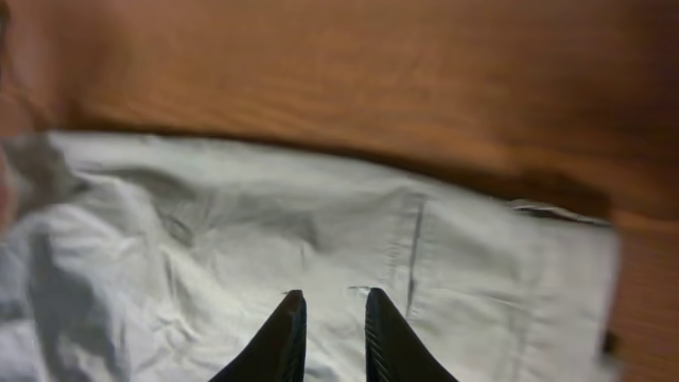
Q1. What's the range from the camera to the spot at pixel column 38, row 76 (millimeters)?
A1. roughly 400 millimeters

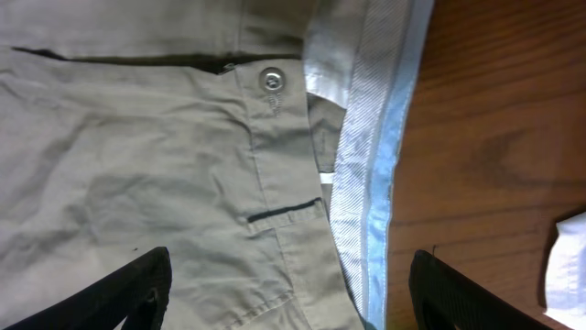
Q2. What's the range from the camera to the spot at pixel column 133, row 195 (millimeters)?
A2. roughly 201 millimeters

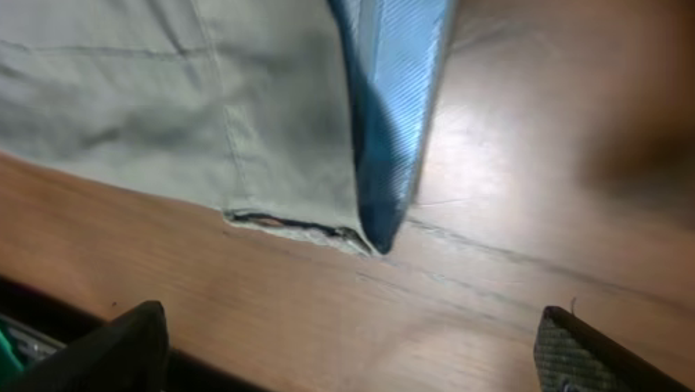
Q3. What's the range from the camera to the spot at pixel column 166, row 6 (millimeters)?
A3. roughly 118 millimeters

